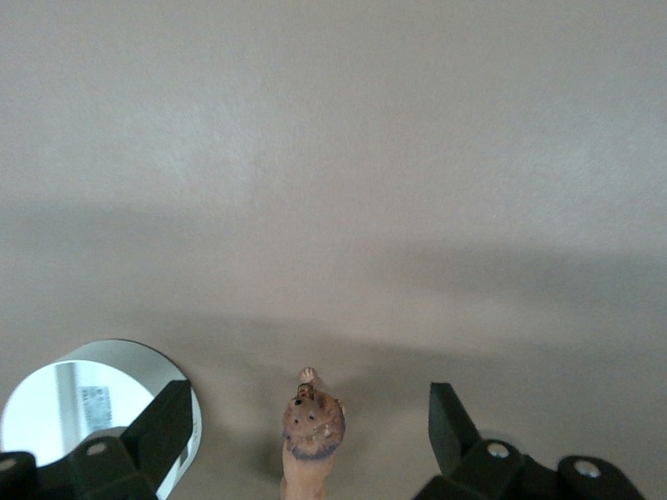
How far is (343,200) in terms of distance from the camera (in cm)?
25.2

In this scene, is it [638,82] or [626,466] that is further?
[626,466]

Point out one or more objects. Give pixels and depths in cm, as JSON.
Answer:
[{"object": "lion statue", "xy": [311, 429], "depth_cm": 19.8}]

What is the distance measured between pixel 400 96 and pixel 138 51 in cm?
16.5

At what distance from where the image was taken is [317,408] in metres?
0.204

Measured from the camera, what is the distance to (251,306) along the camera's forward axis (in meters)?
0.265

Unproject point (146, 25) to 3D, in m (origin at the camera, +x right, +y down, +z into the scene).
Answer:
(-0.117, -0.141, 0.247)

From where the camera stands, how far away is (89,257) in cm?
26.9

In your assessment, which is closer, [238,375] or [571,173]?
[571,173]

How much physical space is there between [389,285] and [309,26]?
0.165 metres

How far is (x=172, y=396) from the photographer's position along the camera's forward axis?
13.5cm

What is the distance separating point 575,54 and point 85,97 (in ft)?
0.981

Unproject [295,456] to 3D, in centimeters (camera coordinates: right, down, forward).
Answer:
(-2.1, 10.4, 20.7)

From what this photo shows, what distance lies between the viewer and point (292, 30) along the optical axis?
0.241 metres

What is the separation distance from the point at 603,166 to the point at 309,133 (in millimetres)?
177

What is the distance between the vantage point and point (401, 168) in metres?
0.247

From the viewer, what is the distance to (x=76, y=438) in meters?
0.258
